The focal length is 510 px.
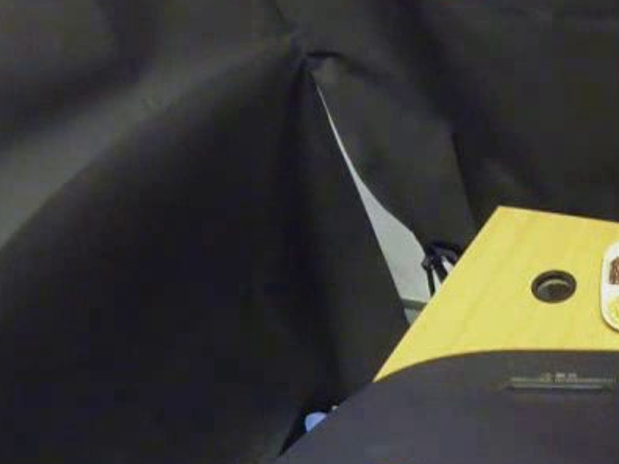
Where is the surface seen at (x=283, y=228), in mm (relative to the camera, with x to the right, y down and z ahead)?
(-52, -7, 986)

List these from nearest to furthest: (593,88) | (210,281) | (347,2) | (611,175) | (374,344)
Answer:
(593,88) < (611,175) < (347,2) < (210,281) < (374,344)

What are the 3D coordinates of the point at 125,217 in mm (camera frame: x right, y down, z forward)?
(-298, -30, 759)

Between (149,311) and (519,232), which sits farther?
(149,311)

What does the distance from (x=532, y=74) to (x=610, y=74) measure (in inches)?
4.61

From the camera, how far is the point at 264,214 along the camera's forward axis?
94.6cm

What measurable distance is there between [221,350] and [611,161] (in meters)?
0.770

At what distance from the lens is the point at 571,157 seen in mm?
657

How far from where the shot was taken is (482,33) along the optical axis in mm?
628

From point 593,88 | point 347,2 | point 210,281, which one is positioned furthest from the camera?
point 210,281

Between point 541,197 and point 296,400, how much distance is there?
72.5cm

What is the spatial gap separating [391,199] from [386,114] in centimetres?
22.0

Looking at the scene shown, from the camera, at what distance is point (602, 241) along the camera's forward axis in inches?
22.61

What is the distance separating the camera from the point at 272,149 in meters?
0.920

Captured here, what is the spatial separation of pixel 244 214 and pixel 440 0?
515mm

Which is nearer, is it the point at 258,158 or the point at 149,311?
the point at 149,311

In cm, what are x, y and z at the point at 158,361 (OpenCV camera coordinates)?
(-28.4, 23.6, 83.8)

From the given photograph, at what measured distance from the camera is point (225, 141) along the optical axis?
0.853 meters

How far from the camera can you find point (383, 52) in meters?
0.823

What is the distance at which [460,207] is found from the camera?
1011mm

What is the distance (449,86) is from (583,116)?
0.232 metres

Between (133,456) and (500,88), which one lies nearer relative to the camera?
(500,88)

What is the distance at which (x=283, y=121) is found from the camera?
920 millimetres
